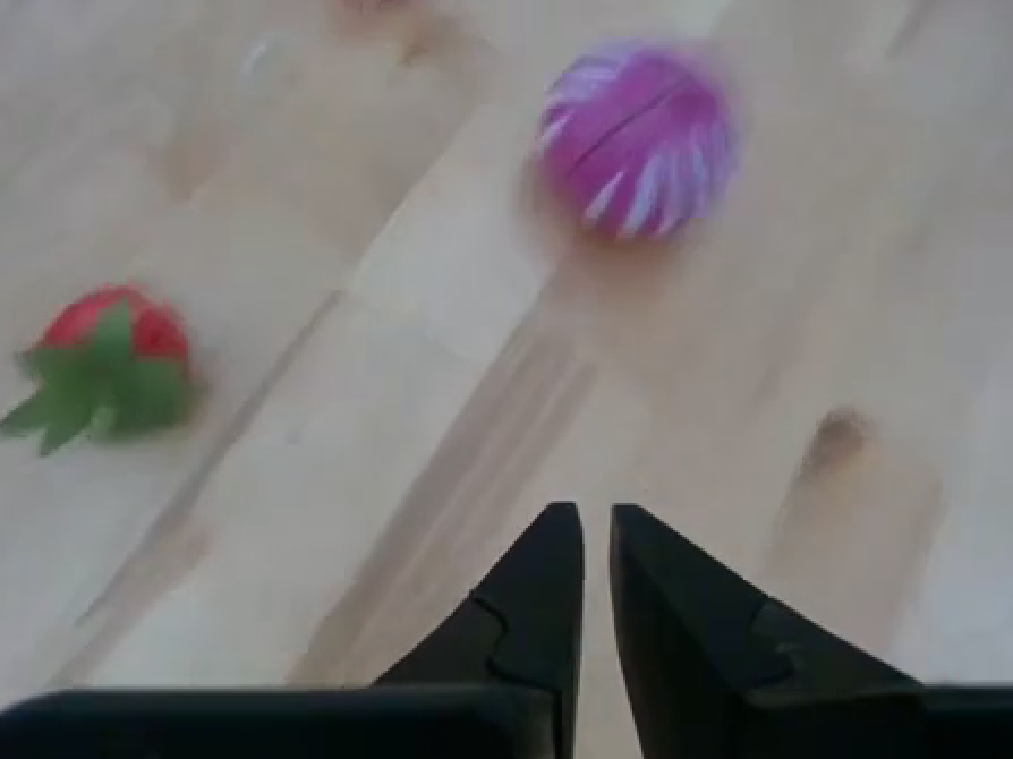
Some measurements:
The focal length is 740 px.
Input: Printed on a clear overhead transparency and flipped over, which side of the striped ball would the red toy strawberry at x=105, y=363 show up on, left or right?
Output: Right
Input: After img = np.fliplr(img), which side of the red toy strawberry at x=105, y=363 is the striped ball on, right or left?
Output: Left
